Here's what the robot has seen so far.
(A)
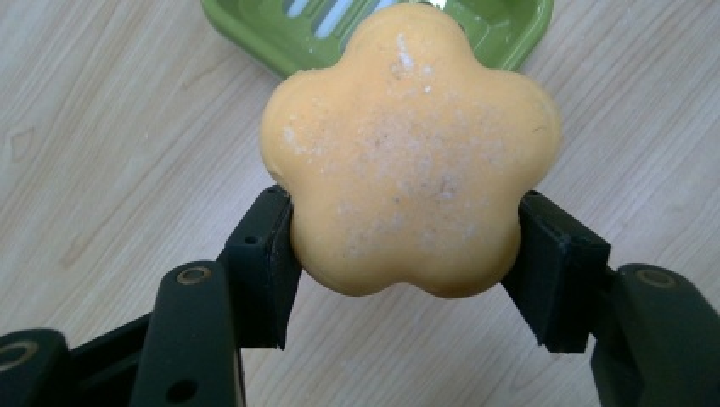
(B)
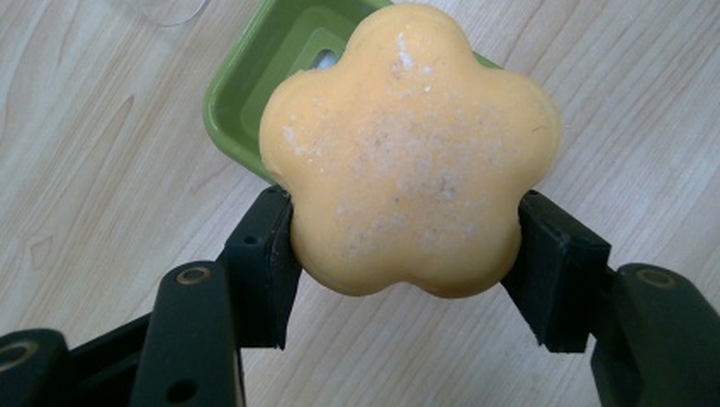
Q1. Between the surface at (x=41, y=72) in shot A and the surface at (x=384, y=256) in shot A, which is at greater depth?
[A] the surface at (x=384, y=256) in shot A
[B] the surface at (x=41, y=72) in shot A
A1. B

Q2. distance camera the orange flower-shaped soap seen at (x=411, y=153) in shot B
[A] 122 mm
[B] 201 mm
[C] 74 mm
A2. C

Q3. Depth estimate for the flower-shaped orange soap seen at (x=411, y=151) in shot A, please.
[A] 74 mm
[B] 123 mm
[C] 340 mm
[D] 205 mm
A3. A

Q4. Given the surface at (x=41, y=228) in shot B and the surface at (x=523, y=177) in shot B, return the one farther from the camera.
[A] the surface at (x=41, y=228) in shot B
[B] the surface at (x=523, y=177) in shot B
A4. A

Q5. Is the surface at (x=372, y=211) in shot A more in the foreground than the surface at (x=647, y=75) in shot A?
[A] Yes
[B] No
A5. A

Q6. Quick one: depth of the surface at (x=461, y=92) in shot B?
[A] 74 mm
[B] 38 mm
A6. A

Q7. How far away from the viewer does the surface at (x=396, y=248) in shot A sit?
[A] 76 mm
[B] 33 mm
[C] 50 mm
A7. A

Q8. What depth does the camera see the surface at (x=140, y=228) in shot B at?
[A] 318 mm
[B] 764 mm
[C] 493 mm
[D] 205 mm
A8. D

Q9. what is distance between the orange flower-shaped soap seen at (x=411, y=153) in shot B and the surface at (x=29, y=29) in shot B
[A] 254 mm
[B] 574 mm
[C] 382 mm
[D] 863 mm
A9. A

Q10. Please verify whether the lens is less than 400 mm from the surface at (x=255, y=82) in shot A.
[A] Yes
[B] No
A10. A

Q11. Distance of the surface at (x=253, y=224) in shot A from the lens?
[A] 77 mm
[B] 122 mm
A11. A

